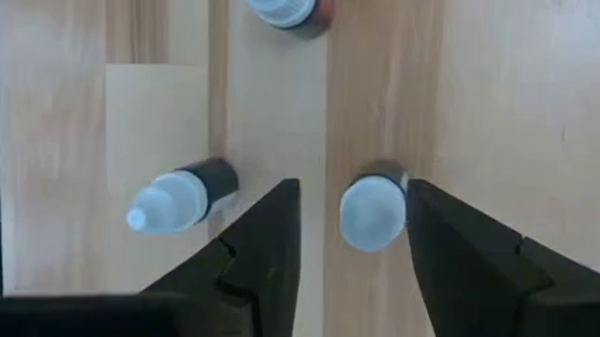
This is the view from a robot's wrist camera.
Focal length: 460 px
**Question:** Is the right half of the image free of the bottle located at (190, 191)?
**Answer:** yes

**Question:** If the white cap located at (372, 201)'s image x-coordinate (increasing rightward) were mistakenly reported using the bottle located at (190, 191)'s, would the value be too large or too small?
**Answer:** too small

